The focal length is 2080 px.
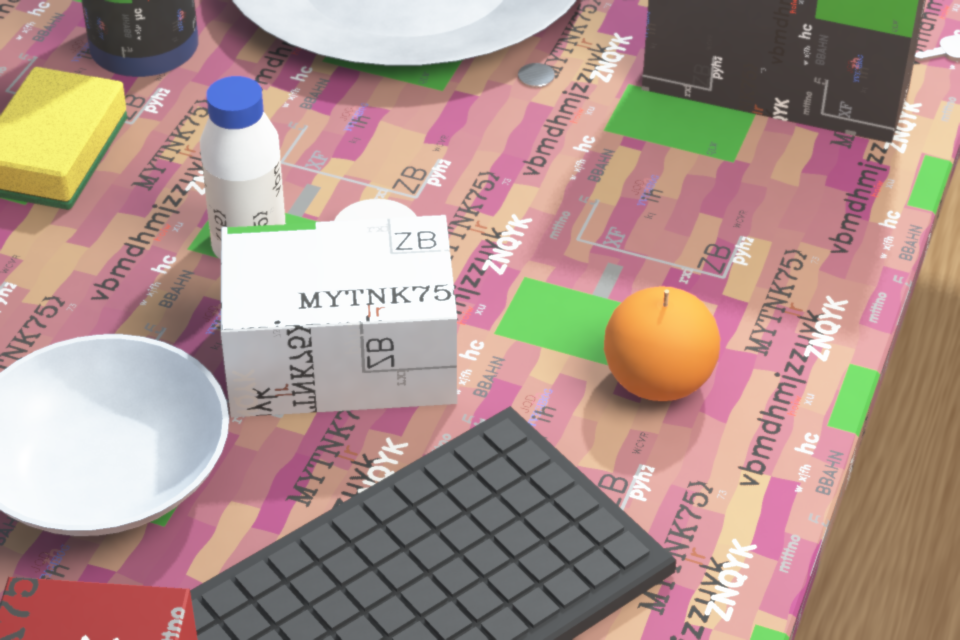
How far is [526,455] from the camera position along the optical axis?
105.5 centimetres

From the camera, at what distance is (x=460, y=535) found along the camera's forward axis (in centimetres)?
101.8

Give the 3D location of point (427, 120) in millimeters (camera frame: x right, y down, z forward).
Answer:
(-32, -122, 1272)

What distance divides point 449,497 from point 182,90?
383 millimetres

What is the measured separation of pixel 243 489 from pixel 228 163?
18.4cm

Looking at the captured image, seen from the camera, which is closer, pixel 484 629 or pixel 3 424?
pixel 484 629

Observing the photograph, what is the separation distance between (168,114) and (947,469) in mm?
1292

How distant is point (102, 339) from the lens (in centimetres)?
109.2

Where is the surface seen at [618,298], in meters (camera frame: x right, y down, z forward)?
(0.077, -0.012, 1.161)

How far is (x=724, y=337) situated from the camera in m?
1.140

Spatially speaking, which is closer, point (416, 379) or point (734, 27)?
point (416, 379)

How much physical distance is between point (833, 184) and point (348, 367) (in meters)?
0.335

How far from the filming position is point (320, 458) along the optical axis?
1.076 m

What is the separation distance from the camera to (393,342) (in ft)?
3.497

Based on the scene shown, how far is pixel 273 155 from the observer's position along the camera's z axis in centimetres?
113.7

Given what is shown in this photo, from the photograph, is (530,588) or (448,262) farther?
(448,262)

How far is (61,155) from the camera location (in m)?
1.203
